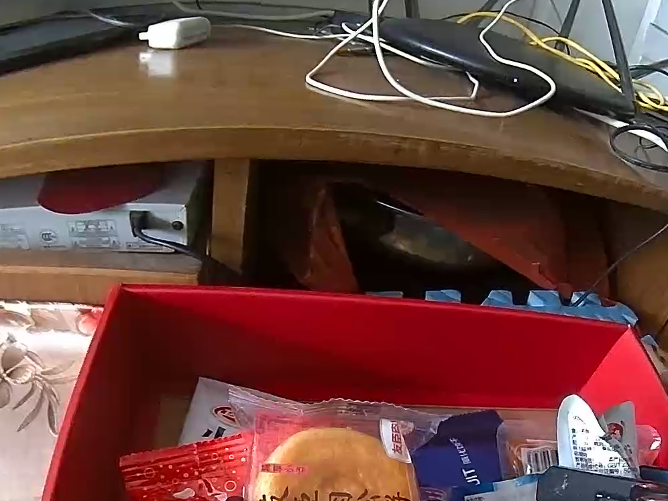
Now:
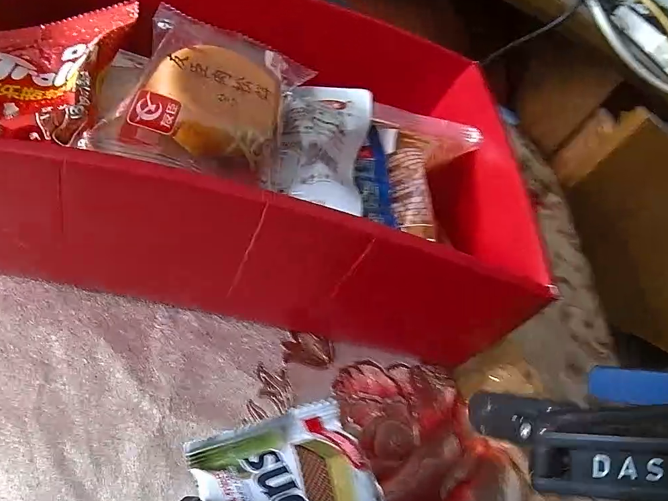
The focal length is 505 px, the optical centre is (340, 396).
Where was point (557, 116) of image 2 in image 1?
[663, 282]
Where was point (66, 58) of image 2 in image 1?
out of view
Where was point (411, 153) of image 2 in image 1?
out of view
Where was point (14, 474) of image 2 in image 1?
out of view
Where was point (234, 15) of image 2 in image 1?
[385, 344]
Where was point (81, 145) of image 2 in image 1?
out of view
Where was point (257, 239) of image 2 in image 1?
out of view
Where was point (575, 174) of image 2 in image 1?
out of view
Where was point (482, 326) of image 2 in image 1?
out of view
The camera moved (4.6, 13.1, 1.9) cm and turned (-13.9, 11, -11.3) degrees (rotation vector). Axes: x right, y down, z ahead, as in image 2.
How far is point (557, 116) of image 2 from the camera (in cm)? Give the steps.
In image 1: (663, 282)
Lens distortion: too large to triangulate
Depth by eye: about 43.8 cm
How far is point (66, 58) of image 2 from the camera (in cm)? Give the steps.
In image 1: out of view, so can't triangulate
Depth by eye: about 15.4 cm
